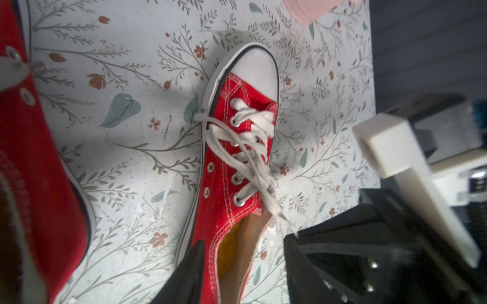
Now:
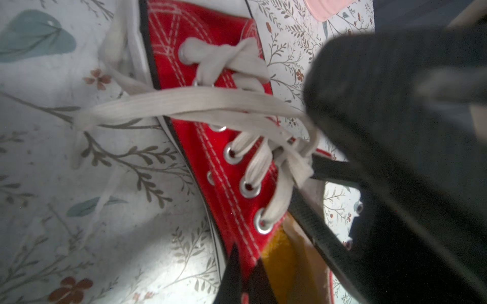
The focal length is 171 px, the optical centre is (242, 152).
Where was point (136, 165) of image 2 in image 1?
[180, 170]
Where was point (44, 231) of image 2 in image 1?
[142, 210]
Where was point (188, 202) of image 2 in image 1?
hidden
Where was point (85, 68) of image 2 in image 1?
[147, 119]
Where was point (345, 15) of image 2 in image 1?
[333, 7]
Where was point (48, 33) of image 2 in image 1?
[128, 104]
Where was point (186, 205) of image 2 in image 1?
hidden
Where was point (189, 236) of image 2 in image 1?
hidden
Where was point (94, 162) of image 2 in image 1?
[159, 172]
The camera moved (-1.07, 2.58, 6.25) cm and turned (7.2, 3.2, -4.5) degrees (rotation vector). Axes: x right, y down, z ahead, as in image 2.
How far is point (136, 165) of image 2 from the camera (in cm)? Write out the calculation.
Same point in image 1: (180, 170)
Lens distortion: small
Without the rotation = (180, 170) rotated by (-7.2, -3.2, 4.5) degrees = (165, 187)
Parallax in x = 165 - 136 = 29 px
Pixels from centre = 165 - 242 = -77 px
Depth = (focal length · move right - pixels from centre · move ahead) / parallax = (171 · (-1.07) - (-77) · 6.25) / 29 = (-182.97 - (-481.25)) / 29 = 298.28 / 29 = 10.3 cm
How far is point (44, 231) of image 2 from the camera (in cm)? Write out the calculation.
Same point in image 1: (142, 210)
Lens distortion: small
Without the rotation = (142, 210) rotated by (-7.2, -3.2, 4.5) degrees = (118, 229)
Parallax in x = 118 - 44 = 74 px
Pixels from centre = 118 - 242 = -124 px
Depth = (focal length · move right - pixels from centre · move ahead) / parallax = (171 · (-1.07) - (-124) · 6.25) / 74 = (-182.97 - (-775)) / 74 = 592.03 / 74 = 8.0 cm
